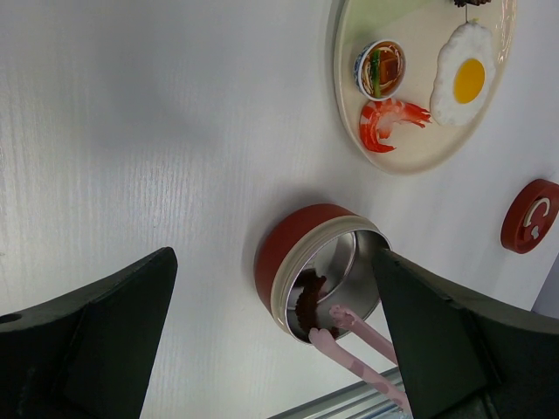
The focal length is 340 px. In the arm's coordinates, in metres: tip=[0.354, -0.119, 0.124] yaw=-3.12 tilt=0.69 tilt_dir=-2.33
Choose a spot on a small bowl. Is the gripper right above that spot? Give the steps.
Small bowl: at (382, 69)
Spot straight below the gripper: (197, 184)
Offset right in the picture ≈ 0.132 m
Offset up in the picture ≈ 0.078 m
Picture right, in the arm's axes = (cos(yaw), sin(yaw)) = (cos(-3.12), sin(-3.12)) = (-1.000, -0.022)
Picture up, in the arm's axes = (-sin(yaw), cos(yaw)) = (0.022, -1.000)
Move = offset right × picture right + offset up × picture up = 0.132 × (-1.000, -0.022) + 0.078 × (0.022, -1.000) = (-0.130, -0.081) m
New position = tip + move = (0.354, -0.119) + (-0.130, -0.081) = (0.224, -0.200) m
Length of the move = √((-0.130)² + (-0.081)²) = 0.153 m
Lined up (within 0.02 m)? 0.153 ≥ 0.02, so no
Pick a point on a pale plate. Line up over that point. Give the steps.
Pale plate: at (410, 157)
Spot straight below the gripper: (197, 184)
Offset right in the picture ≈ 0.205 m
Offset up in the picture ≈ 0.001 m
Picture right, in the arm's axes = (cos(yaw), sin(yaw)) = (cos(-3.12), sin(-3.12)) = (-1.000, -0.022)
Picture up, in the arm's axes = (-sin(yaw), cos(yaw)) = (0.022, -1.000)
Move = offset right × picture right + offset up × picture up = 0.205 × (-1.000, -0.022) + 0.001 × (0.022, -1.000) = (-0.205, -0.006) m
New position = tip + move = (0.354, -0.119) + (-0.205, -0.006) = (0.149, -0.125) m
Length of the move = √((-0.205)² + (-0.006)²) = 0.205 m
Lined up to begin with (within 0.02 m)? 0.205 ≥ 0.02, so no
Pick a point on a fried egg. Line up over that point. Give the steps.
Fried egg: at (465, 73)
Spot straight below the gripper: (197, 184)
Offset right in the picture ≈ 0.248 m
Offset up in the picture ≈ 0.077 m
Picture right, in the arm's axes = (cos(yaw), sin(yaw)) = (cos(-3.12), sin(-3.12)) = (-1.000, -0.022)
Picture up, in the arm's axes = (-sin(yaw), cos(yaw)) = (0.022, -1.000)
Move = offset right × picture right + offset up × picture up = 0.248 × (-1.000, -0.022) + 0.077 × (0.022, -1.000) = (-0.246, -0.082) m
New position = tip + move = (0.354, -0.119) + (-0.246, -0.082) = (0.108, -0.201) m
Length of the move = √((-0.246)² + (-0.082)²) = 0.259 m
Lined up to begin with (within 0.02 m)? 0.259 ≥ 0.02, so no
